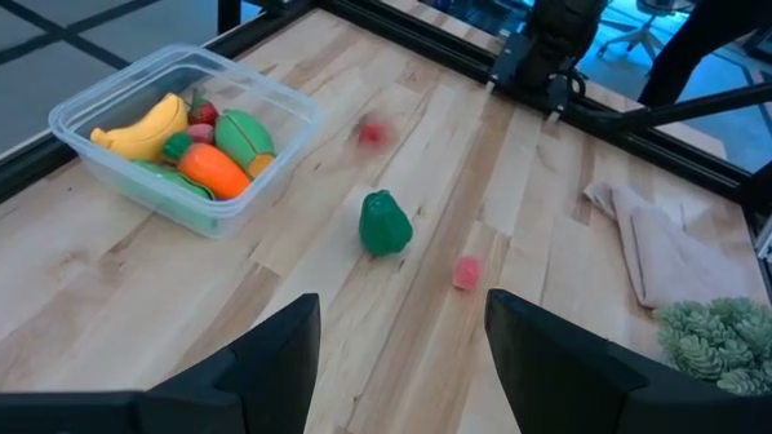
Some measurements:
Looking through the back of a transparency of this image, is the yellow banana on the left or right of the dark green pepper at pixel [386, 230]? right
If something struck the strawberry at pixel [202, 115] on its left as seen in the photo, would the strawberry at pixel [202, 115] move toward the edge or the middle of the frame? the middle
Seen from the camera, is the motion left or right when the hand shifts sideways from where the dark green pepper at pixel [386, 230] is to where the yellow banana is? left
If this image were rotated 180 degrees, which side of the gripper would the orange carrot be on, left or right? right
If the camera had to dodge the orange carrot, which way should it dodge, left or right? right
